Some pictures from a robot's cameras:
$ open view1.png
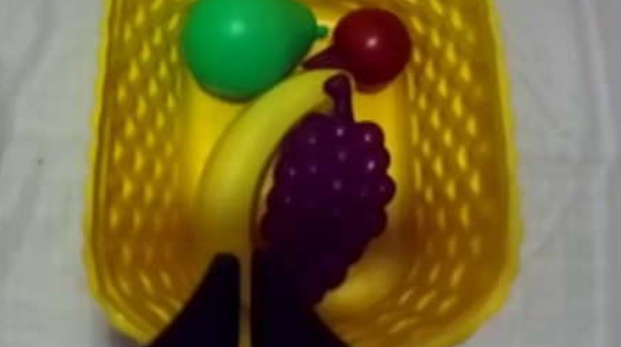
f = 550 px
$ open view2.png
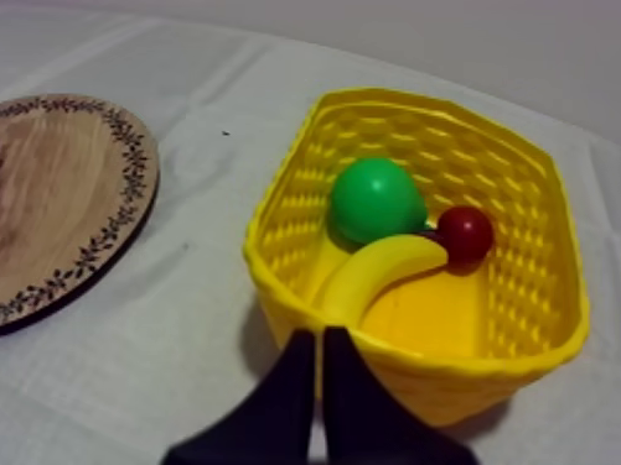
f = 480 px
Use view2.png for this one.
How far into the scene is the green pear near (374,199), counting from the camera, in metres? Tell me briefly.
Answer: Looks like 0.341 metres.
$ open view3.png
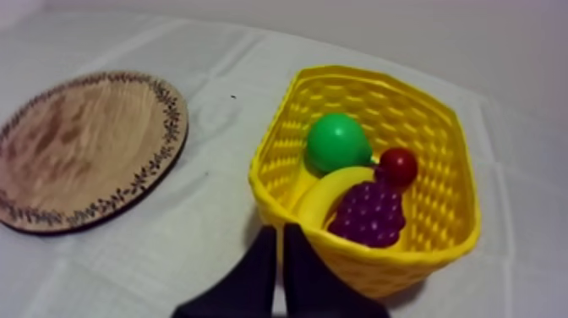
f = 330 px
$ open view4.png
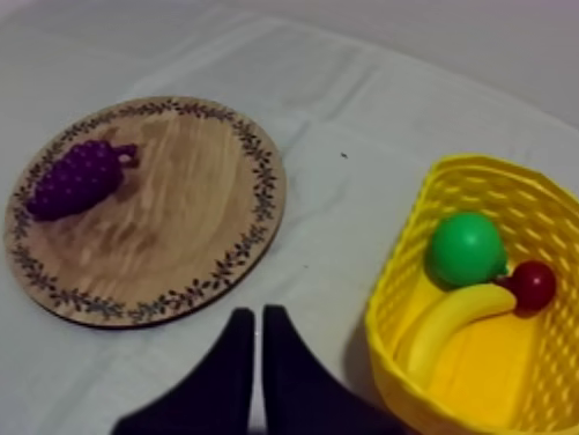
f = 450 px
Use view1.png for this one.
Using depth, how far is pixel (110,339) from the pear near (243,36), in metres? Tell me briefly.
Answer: I get 0.190 metres.
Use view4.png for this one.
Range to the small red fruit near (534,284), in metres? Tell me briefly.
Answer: About 0.356 metres from the camera.
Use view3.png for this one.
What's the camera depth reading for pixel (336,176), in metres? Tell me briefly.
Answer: Approximately 0.331 metres.
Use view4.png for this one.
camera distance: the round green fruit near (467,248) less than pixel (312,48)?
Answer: Yep
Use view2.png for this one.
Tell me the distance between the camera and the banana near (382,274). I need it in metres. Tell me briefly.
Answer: 0.323 metres or so.
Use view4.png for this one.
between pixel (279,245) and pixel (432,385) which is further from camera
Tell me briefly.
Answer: Probably pixel (279,245).
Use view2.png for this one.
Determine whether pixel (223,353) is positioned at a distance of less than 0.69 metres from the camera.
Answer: Yep
